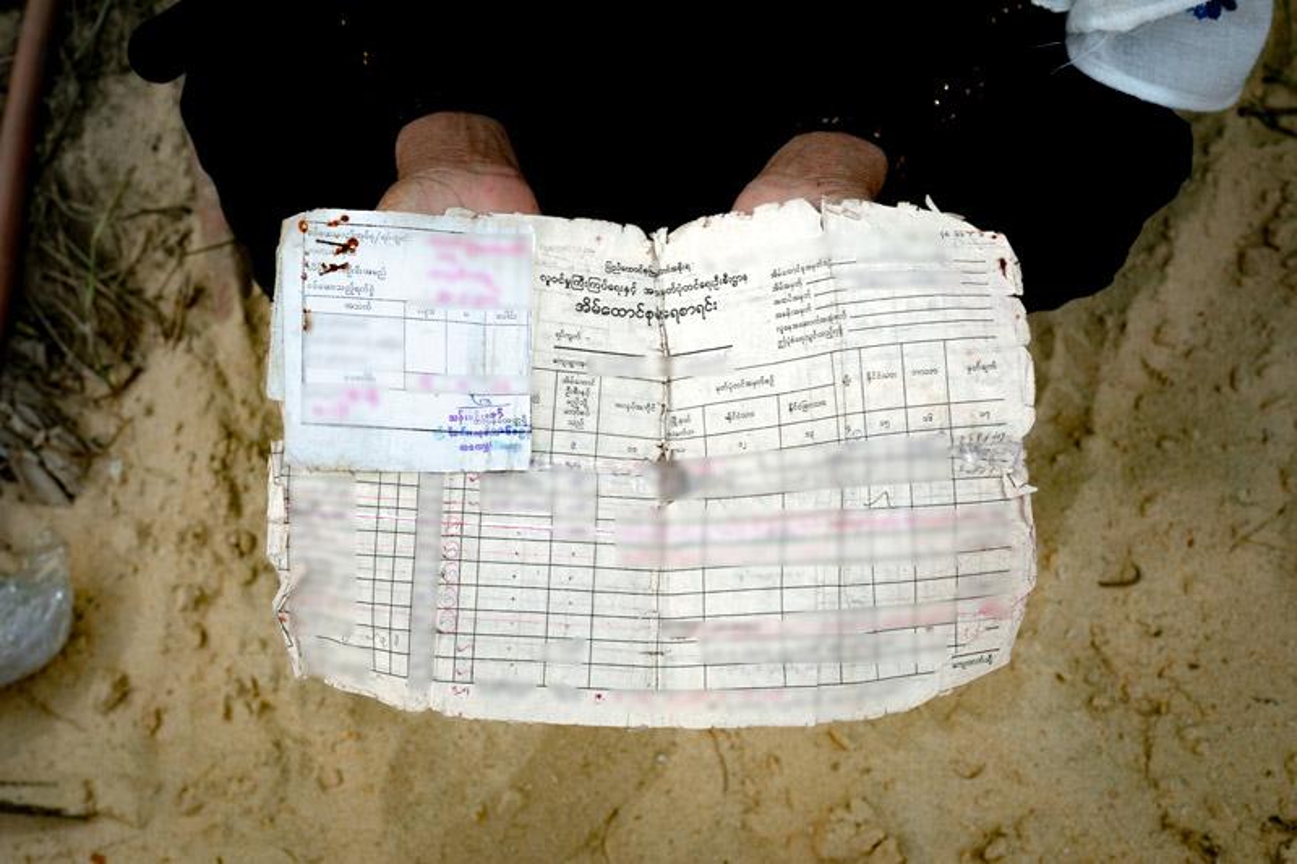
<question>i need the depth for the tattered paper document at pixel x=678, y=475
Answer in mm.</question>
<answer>About 628 mm.</answer>
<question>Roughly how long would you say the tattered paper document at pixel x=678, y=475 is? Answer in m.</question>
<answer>About 0.345 m.</answer>
